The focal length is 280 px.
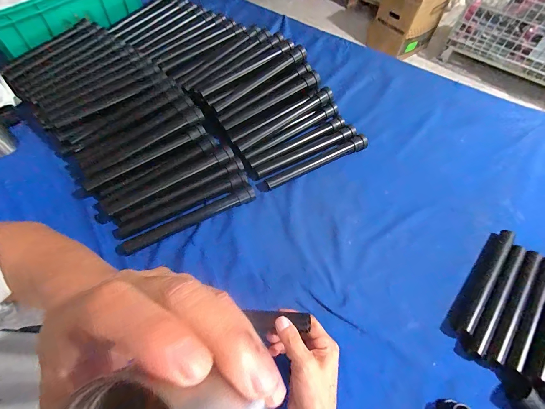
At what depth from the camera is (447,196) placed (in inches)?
21.97

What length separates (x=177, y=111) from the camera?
0.575 metres

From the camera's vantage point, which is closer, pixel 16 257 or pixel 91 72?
pixel 16 257

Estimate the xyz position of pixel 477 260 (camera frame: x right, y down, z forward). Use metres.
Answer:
(0.356, 0.098, 0.493)

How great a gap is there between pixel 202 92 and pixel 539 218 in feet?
2.331

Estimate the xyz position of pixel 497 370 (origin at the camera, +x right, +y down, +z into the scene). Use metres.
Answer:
(0.320, 0.237, 0.405)

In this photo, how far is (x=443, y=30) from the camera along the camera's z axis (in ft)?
7.134

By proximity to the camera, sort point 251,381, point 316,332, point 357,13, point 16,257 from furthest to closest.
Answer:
1. point 357,13
2. point 316,332
3. point 16,257
4. point 251,381

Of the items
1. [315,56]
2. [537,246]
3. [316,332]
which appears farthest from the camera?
[315,56]

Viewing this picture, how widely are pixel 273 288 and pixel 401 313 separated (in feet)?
0.673

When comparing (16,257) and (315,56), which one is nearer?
(16,257)

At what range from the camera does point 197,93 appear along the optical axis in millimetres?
621

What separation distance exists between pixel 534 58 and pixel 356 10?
123.5cm

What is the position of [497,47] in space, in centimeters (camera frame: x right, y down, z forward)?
(131.8, -92.0, 166.1)

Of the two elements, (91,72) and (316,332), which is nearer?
(316,332)

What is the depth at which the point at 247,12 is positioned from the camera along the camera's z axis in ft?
3.322

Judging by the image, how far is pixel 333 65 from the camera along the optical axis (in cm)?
78.9

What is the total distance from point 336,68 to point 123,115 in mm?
557

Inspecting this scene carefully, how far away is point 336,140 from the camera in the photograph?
62.6 cm

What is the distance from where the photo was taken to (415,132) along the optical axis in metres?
0.651

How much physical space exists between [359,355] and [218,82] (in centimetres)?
58.9

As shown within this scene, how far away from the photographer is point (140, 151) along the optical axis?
54.9 cm

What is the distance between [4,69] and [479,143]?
1074 millimetres
